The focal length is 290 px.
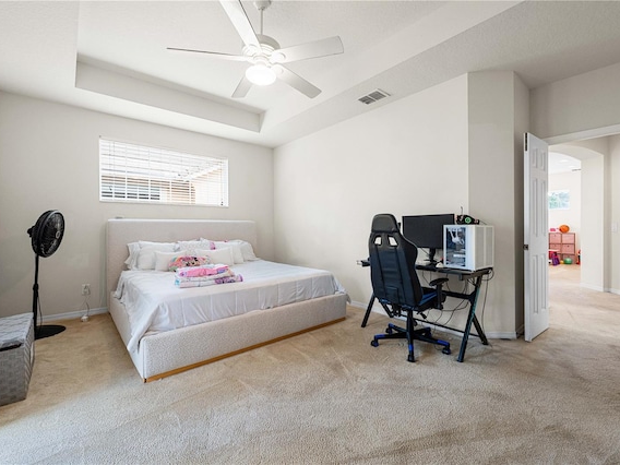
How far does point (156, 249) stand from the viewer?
12.9ft

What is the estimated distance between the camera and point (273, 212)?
18.8 ft

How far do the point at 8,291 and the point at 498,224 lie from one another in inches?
213

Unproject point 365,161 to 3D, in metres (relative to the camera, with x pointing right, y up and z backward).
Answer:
(0.76, 0.97, -3.95)

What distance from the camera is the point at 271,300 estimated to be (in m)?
2.90

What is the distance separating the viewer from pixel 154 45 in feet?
9.69

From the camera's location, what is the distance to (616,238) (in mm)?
4588

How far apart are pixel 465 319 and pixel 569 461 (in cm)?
167

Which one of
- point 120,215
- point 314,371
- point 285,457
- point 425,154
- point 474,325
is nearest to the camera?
point 285,457

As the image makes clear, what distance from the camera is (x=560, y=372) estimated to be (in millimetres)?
2211

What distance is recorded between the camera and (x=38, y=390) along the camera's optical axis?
2110 mm

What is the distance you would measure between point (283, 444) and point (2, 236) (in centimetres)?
392

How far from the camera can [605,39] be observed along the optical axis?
2353 millimetres

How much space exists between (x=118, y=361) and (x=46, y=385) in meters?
0.46

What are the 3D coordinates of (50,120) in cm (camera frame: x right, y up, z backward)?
(-316, 137, -367)

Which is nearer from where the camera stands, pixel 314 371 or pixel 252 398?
pixel 252 398

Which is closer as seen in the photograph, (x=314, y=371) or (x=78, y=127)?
(x=314, y=371)

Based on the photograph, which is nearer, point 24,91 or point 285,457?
point 285,457

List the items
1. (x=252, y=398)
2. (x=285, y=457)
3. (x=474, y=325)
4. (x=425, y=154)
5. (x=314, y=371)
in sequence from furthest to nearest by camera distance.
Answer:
1. (x=425, y=154)
2. (x=474, y=325)
3. (x=314, y=371)
4. (x=252, y=398)
5. (x=285, y=457)

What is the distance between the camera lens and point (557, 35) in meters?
2.30

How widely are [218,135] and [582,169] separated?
21.0ft

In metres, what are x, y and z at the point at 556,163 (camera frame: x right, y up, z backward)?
(6.34, 1.78, -7.35)

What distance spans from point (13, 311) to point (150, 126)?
9.30 feet
